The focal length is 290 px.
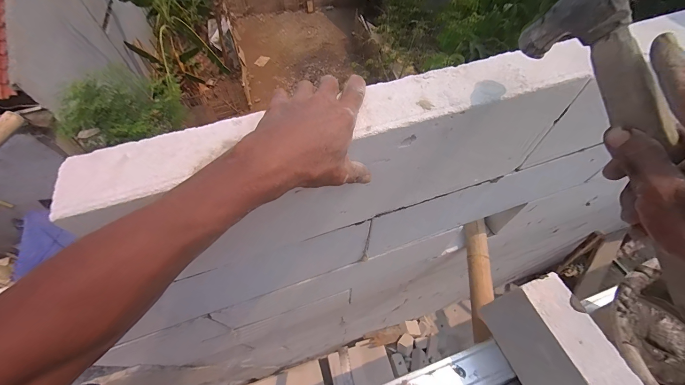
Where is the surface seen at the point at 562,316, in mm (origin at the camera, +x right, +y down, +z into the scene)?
(351, 198, 469)

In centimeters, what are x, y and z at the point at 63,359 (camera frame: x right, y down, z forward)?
(-18.2, 10.9, 19.1)

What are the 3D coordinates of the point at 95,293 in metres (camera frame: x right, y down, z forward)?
(-0.162, 0.066, 0.192)

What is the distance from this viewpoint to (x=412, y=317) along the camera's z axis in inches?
90.90

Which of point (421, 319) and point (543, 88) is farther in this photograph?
point (421, 319)

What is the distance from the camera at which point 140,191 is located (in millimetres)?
271

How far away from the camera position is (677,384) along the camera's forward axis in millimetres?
502

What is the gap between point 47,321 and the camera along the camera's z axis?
184 mm

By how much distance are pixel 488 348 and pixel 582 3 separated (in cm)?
62.1

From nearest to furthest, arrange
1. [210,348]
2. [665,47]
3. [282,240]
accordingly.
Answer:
[665,47]
[282,240]
[210,348]

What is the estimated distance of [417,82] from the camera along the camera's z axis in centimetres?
35.3

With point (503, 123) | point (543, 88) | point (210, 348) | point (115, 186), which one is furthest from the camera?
point (210, 348)

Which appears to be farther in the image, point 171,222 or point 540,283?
point 540,283

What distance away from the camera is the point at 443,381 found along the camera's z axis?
59.5 cm

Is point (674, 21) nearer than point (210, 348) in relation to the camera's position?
Yes

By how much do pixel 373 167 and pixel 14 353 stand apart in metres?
0.326

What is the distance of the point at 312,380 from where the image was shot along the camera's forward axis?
1912 millimetres

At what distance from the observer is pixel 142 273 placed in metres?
0.200

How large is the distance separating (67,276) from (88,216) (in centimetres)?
9.7

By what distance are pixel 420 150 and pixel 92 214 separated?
347 mm

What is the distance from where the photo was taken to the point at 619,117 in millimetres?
250

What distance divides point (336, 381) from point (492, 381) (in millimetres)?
1519

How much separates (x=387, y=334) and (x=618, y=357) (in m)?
1.866
